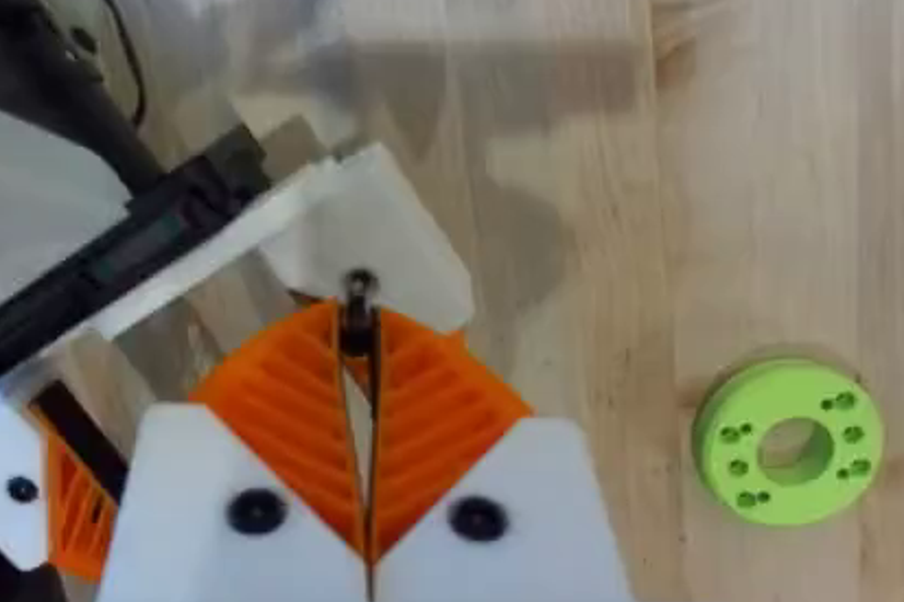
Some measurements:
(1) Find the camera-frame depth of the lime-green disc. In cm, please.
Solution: 40.7
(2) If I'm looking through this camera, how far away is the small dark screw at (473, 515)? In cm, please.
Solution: 14.0
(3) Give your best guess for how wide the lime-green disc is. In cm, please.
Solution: 9.1
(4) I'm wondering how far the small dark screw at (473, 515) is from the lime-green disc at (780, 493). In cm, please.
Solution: 33.5
